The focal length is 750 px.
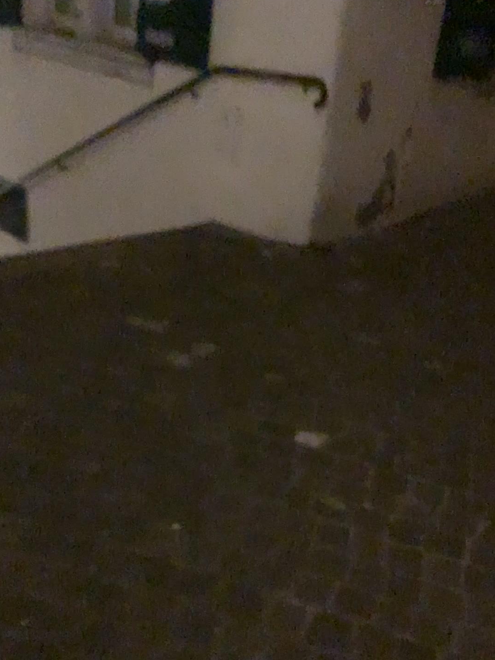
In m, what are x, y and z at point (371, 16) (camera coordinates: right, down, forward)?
(0.63, -1.61, 3.90)

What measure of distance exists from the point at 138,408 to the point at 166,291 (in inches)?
42.1

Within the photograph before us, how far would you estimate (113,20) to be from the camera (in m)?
4.63

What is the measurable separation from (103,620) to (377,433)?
114 centimetres

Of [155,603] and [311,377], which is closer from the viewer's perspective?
[155,603]

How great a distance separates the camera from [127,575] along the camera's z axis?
5.74ft

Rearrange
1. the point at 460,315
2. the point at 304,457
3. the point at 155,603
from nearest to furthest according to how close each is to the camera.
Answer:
1. the point at 155,603
2. the point at 304,457
3. the point at 460,315

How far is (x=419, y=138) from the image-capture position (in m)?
4.72

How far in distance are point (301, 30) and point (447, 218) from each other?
1.72 m

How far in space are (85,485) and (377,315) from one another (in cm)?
173

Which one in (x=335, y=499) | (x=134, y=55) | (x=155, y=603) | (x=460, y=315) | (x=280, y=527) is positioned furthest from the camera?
(x=134, y=55)

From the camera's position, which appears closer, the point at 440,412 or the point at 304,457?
the point at 304,457

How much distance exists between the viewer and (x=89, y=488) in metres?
2.03

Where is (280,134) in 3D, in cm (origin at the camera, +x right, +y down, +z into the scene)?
(18, -105, 405)

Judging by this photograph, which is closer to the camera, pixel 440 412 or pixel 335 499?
pixel 335 499

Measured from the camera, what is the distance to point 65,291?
3.32 meters

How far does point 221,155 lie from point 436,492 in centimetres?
276

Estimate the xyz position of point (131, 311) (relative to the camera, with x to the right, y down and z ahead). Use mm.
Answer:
(-493, -76, 3156)

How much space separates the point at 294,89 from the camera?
3.91 m

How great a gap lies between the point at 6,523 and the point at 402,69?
346cm

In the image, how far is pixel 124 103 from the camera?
495cm

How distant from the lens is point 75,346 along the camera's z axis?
2.81 meters

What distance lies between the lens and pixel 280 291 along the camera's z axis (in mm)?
3505
